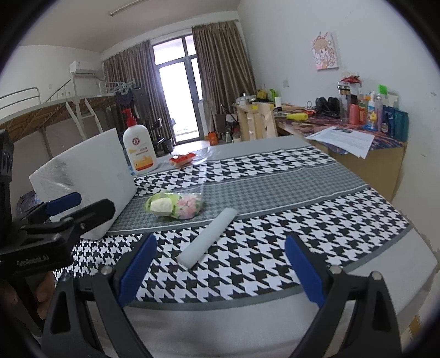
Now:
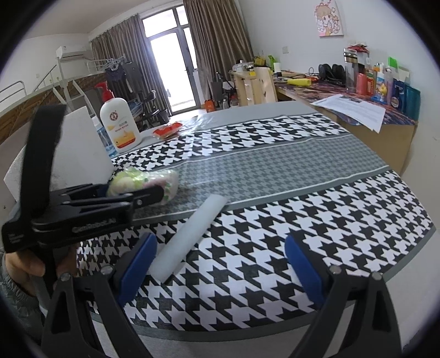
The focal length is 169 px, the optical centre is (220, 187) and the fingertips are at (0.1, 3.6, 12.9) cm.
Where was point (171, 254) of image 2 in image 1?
[195, 249]
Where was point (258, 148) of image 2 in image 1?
[259, 176]
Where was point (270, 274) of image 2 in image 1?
[270, 258]
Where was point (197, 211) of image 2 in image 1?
[214, 220]
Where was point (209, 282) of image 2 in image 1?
[226, 266]
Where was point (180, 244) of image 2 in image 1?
[202, 242]
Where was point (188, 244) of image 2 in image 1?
[209, 242]
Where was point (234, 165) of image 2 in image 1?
[241, 189]
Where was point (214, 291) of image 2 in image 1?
[231, 271]
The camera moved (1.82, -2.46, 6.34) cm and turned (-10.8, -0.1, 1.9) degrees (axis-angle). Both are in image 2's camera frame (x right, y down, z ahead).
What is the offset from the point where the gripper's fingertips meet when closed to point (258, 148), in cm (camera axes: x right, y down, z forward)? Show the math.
In image 1: (259, 176)
Lens distortion: small
Corrected for the turn = (259, 176) rotated by (10.8, 0.1, -1.9) degrees = (260, 142)
Parallax in y = 142 - 148 = -6 px, too small to triangulate
Depth: about 25.8 cm
Right of the camera: about 5.9 cm
Down from the camera: about -6.2 cm
From the fingertips = (right, down, depth) - fingertips = (5.9, -6.2, 25.8) - (0.1, 3.6, 12.9) = (5.8, -9.8, 12.9) cm
Between the fingers? no
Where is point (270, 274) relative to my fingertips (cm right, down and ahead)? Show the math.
In image 1: (270, 258)
Lens distortion: significant, but it mostly cancels in the depth
Corrected for the turn = (270, 258) rotated by (10.8, 0.1, -1.9) degrees = (269, 221)
Parallax in y = 221 - 274 = -53 px
Pixels from centre = 221 - 187 = 34 px
Depth = (focal length * move down - pixels from centre * move ahead) / parallax = (169 * (-2.46) - 34 * 6.34) / (-53) = (-415.74 - 215.56) / (-53) = -631.3 / (-53) = 11.9 cm
Right of the camera: about 4.0 cm
Down from the camera: about 7.0 cm
From the fingertips = (right, down, depth) - fingertips = (4.0, 7.0, 11.9) - (0.1, 3.6, 12.9) = (3.9, 3.4, -1.0) cm
Between the fingers? no
